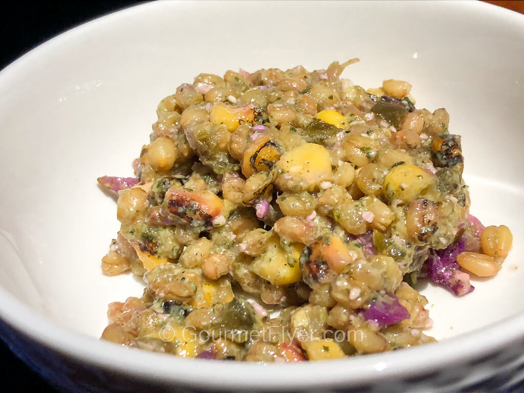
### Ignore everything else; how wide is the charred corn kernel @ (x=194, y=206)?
0.6 cm

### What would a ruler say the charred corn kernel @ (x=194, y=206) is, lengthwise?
1.1 cm

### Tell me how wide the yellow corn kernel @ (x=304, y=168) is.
0.8 cm

